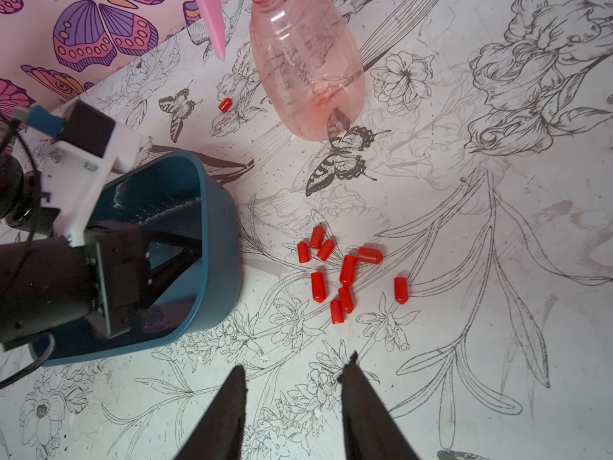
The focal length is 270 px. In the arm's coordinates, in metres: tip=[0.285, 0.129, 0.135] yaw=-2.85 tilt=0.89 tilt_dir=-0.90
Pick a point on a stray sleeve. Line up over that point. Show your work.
Stray sleeve: at (225, 104)
Spot straight below the gripper: (365, 355)
Error right in the picture ≈ -0.150 m
Error up in the picture ≈ 0.268 m
Picture right, in the arm's axes = (cos(yaw), sin(yaw)) = (cos(-2.85), sin(-2.85)) = (-0.958, -0.287)
Picture up, in the arm's axes = (-sin(yaw), cos(yaw)) = (0.287, -0.958)
Move = error right × picture right + error up × picture up = -0.150 × (-0.958, -0.287) + 0.268 × (0.287, -0.958) = (0.221, -0.214) m
Target = tip + move = (0.285, 0.129) + (0.221, -0.214) = (0.506, -0.085) m
Length of the move = √(0.221² + (-0.214)²) = 0.308 m
Lined up already (within 0.02 m)? 0.308 ≥ 0.02, so no
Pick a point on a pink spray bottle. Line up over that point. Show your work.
Pink spray bottle: at (307, 75)
Spot straight below the gripper: (365, 355)
Error right in the picture ≈ -0.012 m
Error up in the picture ≈ 0.183 m
Picture right, in the arm's axes = (cos(yaw), sin(yaw)) = (cos(-2.85), sin(-2.85)) = (-0.958, -0.287)
Picture up, in the arm's axes = (-sin(yaw), cos(yaw)) = (0.287, -0.958)
Move = error right × picture right + error up × picture up = -0.012 × (-0.958, -0.287) + 0.183 × (0.287, -0.958) = (0.064, -0.172) m
Target = tip + move = (0.285, 0.129) + (0.064, -0.172) = (0.349, -0.043) m
Length of the move = √(0.064² + (-0.172)²) = 0.184 m
Lined up already (within 0.02 m)? 0.184 ≥ 0.02, so no
